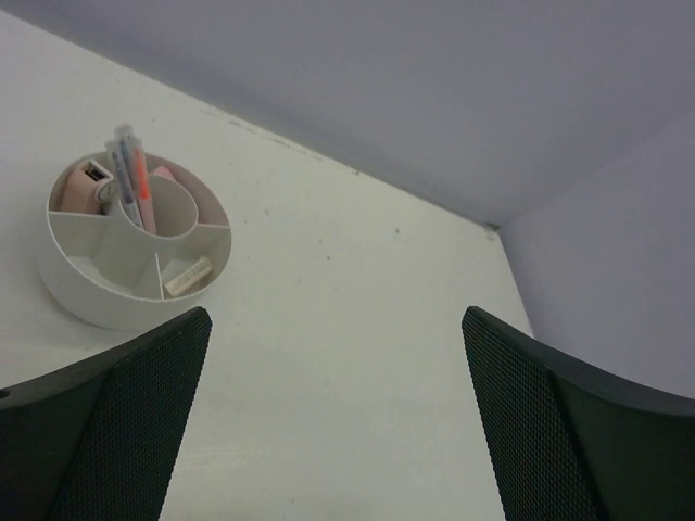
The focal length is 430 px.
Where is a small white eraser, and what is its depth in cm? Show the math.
Pixel: (181, 282)
Edges: (168, 292), (209, 262)
Span in pixels = sqrt((209 - 168)^2 + (292 - 262)^2) = 51 px
Physical span ≈ 4.9 cm
Distance from the camera = focal length * physical span / span in pixels = 430 * 4.9 / 51 = 41.3 cm
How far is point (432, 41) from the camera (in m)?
0.60
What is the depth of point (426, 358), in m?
0.65
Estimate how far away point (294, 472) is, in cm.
43.3
